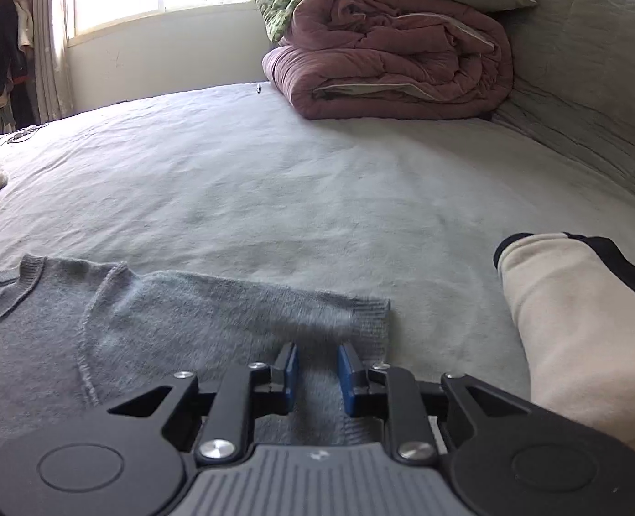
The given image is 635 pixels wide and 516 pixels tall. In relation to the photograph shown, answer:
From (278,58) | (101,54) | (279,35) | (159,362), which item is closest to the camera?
(159,362)

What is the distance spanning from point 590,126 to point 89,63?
100.31 inches

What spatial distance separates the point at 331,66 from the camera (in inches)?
21.69

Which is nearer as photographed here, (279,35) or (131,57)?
(279,35)

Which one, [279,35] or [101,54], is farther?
[101,54]

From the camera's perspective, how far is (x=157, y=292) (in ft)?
0.629

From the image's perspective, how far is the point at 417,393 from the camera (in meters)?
0.081

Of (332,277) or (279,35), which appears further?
(279,35)

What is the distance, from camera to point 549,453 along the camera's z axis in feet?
0.153

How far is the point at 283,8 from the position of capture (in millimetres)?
592

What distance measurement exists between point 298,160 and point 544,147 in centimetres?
44.9

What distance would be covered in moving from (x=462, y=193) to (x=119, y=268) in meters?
0.313

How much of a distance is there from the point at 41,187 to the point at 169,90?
1.859 metres

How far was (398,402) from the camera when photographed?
0.251 ft

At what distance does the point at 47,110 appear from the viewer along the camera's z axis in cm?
156.1

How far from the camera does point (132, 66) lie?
5.592 feet

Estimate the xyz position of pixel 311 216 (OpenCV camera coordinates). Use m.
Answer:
(-0.005, -0.034, 0.275)

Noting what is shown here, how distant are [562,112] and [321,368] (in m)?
0.667

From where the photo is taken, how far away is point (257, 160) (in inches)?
15.11

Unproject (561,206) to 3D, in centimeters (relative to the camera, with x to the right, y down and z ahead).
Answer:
(27.2, -6.0, 30.4)

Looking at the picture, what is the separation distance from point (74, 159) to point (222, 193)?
385 mm

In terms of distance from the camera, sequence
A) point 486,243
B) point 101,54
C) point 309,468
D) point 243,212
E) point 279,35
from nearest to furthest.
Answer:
point 309,468 < point 486,243 < point 243,212 < point 279,35 < point 101,54

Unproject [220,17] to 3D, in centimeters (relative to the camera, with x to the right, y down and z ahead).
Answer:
(-60.3, -151.4, 167.3)
